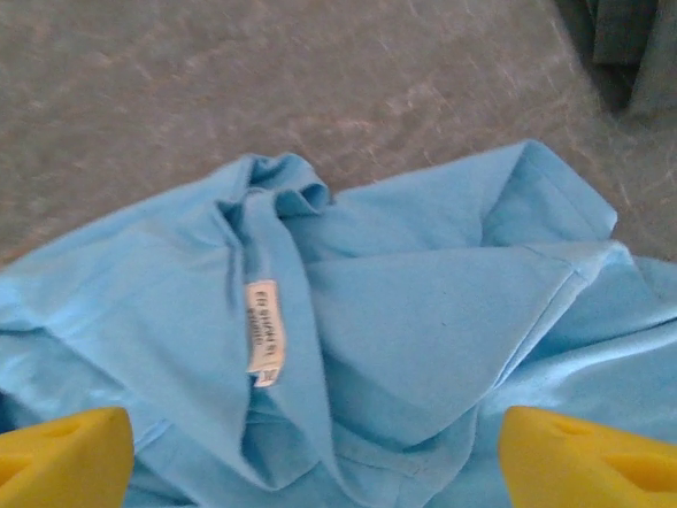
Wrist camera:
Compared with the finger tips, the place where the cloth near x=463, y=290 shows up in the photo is higher.
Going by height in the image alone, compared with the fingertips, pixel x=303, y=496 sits lower.
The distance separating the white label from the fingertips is 0.10 m.
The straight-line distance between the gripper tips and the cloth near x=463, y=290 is 0.11 m.
